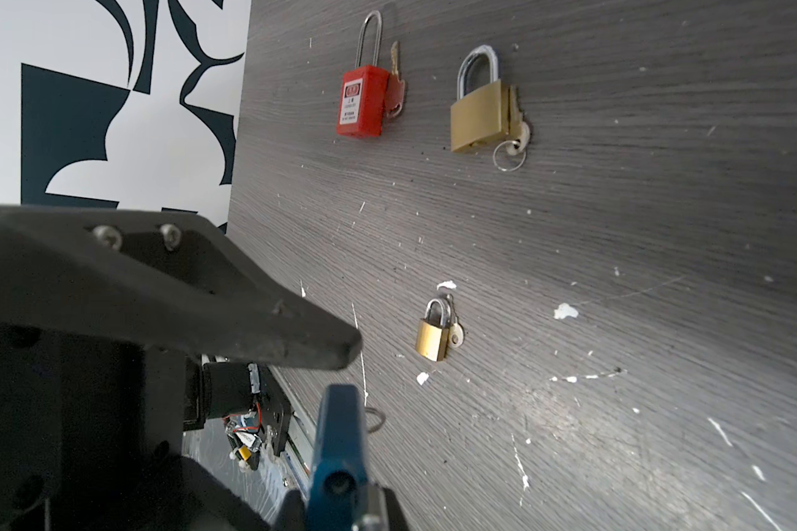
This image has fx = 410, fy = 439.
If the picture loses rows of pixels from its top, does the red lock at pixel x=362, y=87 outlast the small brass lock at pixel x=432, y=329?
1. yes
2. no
2.
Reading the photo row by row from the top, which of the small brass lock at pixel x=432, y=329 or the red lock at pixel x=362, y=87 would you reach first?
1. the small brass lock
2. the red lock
2.
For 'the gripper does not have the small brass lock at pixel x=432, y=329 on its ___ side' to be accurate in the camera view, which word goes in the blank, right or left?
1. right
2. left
2.
